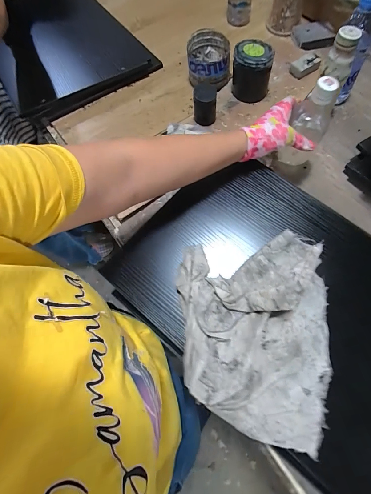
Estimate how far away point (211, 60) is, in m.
0.565
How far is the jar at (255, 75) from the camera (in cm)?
57.4
